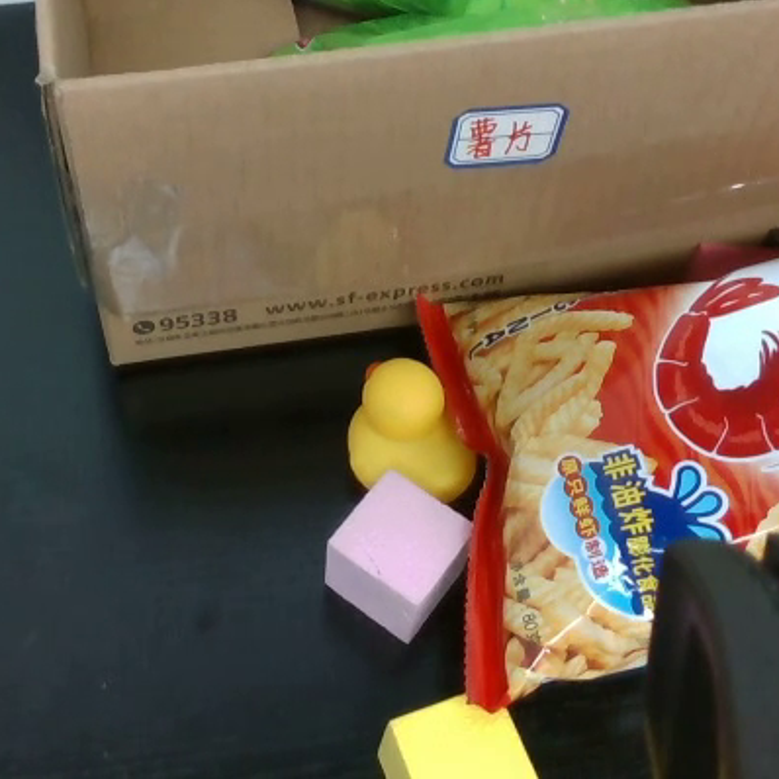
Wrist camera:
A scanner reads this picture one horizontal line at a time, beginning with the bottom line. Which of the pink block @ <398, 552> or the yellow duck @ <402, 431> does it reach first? the pink block
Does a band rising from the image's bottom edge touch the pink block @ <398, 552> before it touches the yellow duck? yes
